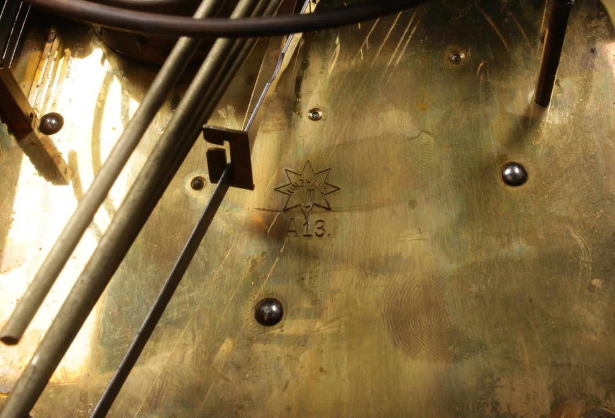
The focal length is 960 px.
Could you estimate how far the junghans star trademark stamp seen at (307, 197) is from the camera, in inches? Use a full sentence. The junghans star trademark stamp seen at (307, 197) has a depth from the camera of 6.9 inches.
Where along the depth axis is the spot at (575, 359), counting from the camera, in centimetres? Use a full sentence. The camera is separated from the spot at (575, 359) by 15.7 centimetres.
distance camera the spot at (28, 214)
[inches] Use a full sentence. From the lens, the spot at (28, 214) is about 7.0 inches away.
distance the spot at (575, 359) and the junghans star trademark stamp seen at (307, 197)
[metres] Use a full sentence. The direct distance between the spot at (575, 359) and the junghans star trademark stamp seen at (307, 197) works out to 0.055 metres.
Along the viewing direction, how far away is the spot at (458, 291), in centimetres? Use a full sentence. From the viewpoint of this photo, the spot at (458, 291) is 16.4 centimetres away.
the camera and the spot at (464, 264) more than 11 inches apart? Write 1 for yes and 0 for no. 0
